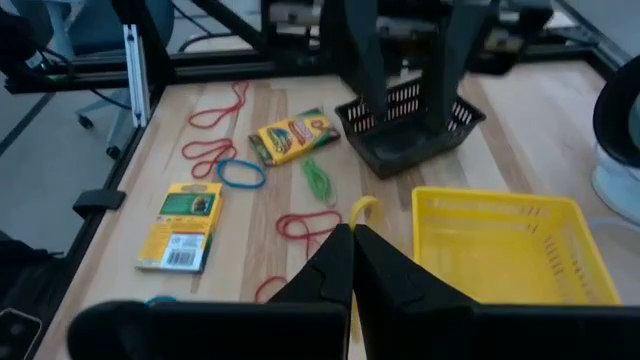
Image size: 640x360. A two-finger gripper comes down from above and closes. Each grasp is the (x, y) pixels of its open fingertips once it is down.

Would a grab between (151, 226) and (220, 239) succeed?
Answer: Yes

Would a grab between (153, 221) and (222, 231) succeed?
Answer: Yes

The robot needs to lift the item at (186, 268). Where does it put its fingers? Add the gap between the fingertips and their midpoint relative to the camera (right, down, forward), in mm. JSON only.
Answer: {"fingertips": [[150, 224], [223, 227]], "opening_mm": 90, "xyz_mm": [-157, 52, 379]}

